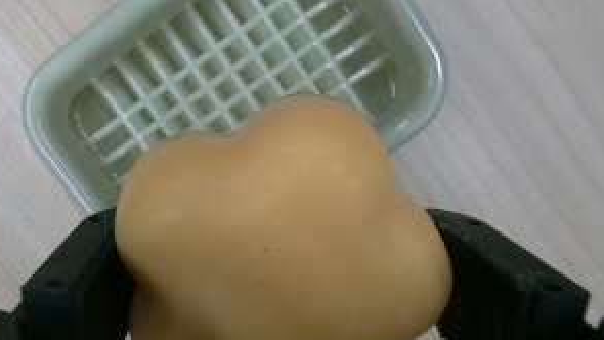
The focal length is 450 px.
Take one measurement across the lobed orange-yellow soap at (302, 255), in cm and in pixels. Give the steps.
Physical size ≈ 5.9 cm
Opposite edges: (132, 316), (425, 212)
Size in the image = √((425 − 132)² + (316 − 212)²) = 311 px
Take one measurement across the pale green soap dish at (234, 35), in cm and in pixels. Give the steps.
Physical size ≈ 12.4 cm
Opposite edges: (24, 110), (425, 26)
Size in the image = √((425 − 24)² + (110 − 26)²) = 410 px
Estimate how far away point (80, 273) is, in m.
0.071
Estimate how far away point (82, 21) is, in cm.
16.4
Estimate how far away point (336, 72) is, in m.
0.154
